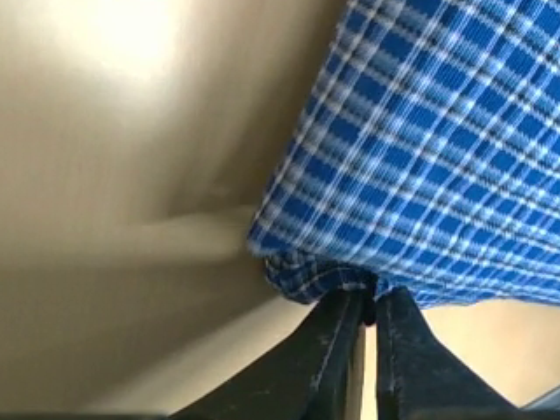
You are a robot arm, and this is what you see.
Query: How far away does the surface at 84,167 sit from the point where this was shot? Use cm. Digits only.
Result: 11.4
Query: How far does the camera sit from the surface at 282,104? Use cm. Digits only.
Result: 13.3
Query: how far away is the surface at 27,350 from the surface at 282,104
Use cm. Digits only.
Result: 6.2
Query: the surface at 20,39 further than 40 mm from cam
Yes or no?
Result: yes
